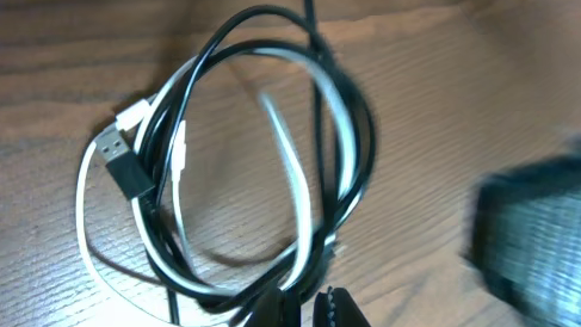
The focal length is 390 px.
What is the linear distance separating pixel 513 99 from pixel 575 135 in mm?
113

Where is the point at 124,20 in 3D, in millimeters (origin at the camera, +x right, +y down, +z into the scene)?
(-84, -72, 201)

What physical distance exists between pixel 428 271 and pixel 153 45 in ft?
0.84

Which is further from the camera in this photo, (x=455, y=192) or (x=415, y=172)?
(x=455, y=192)

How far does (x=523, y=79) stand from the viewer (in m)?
0.35

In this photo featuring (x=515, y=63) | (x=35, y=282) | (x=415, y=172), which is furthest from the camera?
(x=515, y=63)

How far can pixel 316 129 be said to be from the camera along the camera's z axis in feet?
0.83

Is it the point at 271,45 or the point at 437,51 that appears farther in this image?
the point at 437,51

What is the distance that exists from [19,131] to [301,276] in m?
0.17

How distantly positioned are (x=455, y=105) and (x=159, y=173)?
23.5 centimetres

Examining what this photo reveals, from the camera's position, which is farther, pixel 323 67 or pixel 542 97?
pixel 542 97

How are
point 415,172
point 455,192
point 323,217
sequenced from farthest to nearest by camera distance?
point 455,192
point 415,172
point 323,217

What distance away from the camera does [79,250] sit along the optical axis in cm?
19.6

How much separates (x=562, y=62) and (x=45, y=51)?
43.5cm

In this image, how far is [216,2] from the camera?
22.1cm

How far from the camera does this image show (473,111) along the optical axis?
12.59 inches

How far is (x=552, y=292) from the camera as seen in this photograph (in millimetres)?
51

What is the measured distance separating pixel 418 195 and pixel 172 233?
0.18 metres

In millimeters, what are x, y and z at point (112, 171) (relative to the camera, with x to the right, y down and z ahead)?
(-85, 4, 191)

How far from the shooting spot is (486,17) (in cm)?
32.2

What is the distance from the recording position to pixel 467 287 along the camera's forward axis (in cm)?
32.6

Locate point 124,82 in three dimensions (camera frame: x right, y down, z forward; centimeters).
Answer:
(-8.4, -4.1, 20.2)

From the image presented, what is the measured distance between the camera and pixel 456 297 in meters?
0.32
